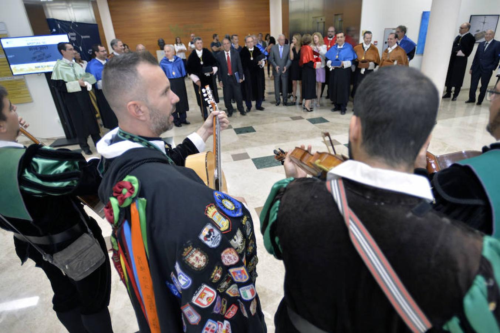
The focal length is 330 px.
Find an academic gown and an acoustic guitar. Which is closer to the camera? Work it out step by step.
Academic gown: at (75, 99), depth ≈ 495.8 cm
Acoustic guitar: at (209, 158), depth ≈ 205.4 cm
Depths: 205.4 < 495.8
Closer: acoustic guitar
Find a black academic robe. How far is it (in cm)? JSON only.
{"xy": [190, 247], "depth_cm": 101.7}
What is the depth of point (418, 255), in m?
0.803
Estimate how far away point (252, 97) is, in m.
7.367
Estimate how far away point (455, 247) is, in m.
0.785
